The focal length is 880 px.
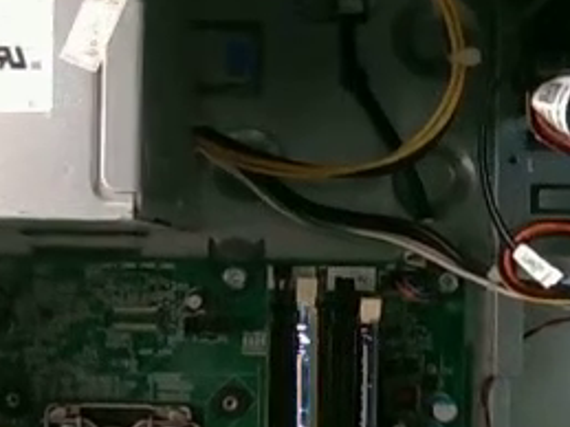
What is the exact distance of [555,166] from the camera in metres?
0.307

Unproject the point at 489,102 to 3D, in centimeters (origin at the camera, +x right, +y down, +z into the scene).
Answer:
(7.1, -3.9, 31.1)

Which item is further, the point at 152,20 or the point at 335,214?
the point at 335,214

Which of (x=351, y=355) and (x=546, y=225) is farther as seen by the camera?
(x=351, y=355)

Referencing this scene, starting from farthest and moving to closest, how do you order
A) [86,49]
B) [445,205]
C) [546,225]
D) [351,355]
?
[445,205] > [351,355] > [546,225] > [86,49]

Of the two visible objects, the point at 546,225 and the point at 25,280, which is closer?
the point at 546,225

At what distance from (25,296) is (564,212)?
0.618ft

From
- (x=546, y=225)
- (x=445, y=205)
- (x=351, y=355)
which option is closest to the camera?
(x=546, y=225)

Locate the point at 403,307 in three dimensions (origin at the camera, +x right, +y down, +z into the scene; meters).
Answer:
(0.040, 0.032, 0.298)

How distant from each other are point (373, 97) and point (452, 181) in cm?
4.1

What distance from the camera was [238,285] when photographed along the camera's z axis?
297 millimetres

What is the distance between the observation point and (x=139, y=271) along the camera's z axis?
0.979 ft

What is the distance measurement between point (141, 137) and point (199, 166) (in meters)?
0.147

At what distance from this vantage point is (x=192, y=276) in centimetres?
29.9

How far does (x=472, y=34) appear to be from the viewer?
0.310 meters

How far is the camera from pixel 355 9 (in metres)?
0.308

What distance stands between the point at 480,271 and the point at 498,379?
0.045 metres

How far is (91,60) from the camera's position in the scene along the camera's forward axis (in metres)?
0.158

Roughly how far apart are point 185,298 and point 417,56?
0.118 m

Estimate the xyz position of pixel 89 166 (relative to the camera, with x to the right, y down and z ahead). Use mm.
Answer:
(-35, -8, 158)

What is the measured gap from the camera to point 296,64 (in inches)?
12.30

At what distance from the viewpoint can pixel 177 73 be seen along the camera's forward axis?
0.225 meters

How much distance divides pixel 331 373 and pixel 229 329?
0.038 meters
